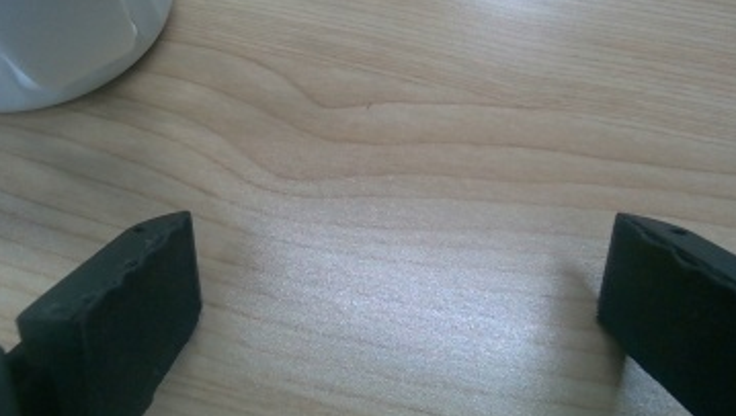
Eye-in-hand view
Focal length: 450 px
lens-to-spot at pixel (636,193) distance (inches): 4.6
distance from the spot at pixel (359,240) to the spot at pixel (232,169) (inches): 1.5
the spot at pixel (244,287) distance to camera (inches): 4.1
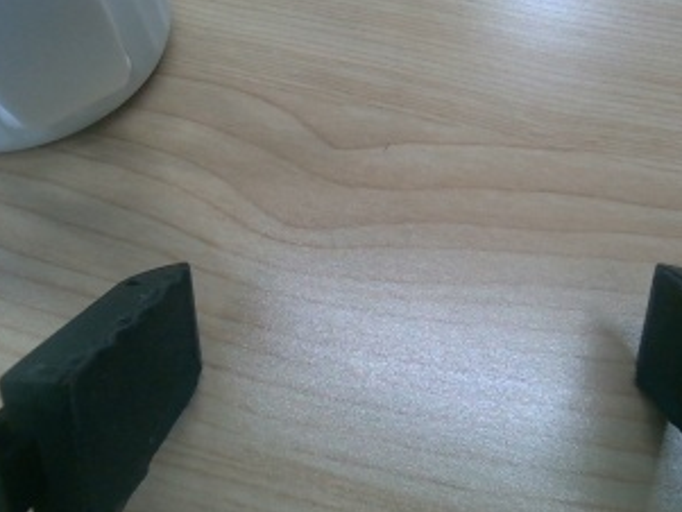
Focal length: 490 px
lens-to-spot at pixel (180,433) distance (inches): 3.9
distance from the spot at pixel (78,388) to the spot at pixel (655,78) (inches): 6.1
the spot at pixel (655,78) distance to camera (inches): 5.2
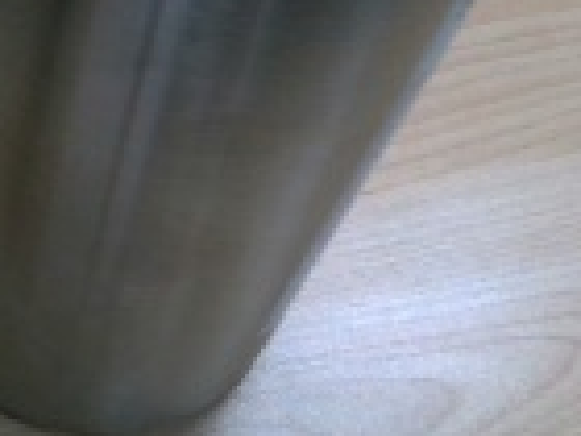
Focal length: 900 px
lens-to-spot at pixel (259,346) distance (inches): 7.3
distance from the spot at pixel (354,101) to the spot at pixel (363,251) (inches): 4.7
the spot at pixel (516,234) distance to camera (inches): 9.9
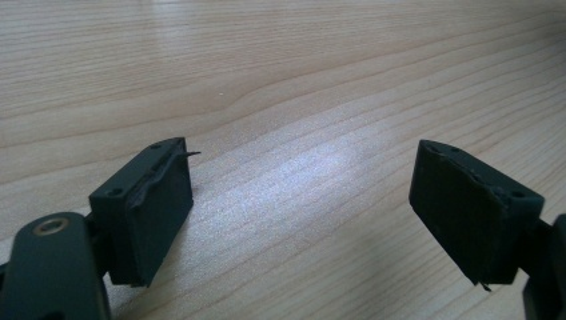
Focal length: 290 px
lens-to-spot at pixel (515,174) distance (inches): 5.8
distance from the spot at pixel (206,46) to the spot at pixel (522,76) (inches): 8.1
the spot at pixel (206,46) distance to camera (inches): 5.5
